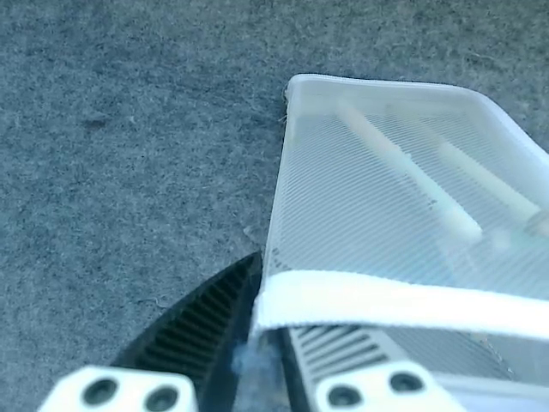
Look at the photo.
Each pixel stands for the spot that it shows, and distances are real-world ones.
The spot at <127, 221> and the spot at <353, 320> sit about 9.1 in from each other.
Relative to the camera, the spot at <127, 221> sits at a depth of 11.3 in.
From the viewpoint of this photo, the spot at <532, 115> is 10.3 in away.
